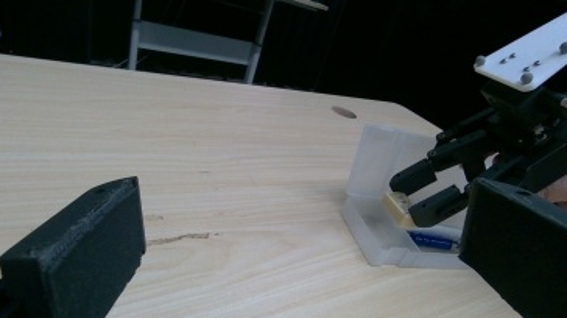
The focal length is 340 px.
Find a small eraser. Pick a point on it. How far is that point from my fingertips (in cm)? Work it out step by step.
Where the fingertips would meet: at (301, 189), depth ~ 11.4 cm
Small eraser: at (394, 200), depth ~ 28.9 cm
Ahead = object depth - fingertip depth = 28.9 - 11.4 = 17.5 cm
Right of the fingertips ~ 9.5 cm
Down from the fingertips ~ 2.1 cm
Straight-line distance = sqrt(ahead**2 + right**2 + down**2) = sqrt(17.5**2 + 9.5**2 + 2.1**2) = 20.0 cm
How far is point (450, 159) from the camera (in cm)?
29.7
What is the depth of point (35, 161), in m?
0.27
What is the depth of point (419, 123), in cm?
69.2
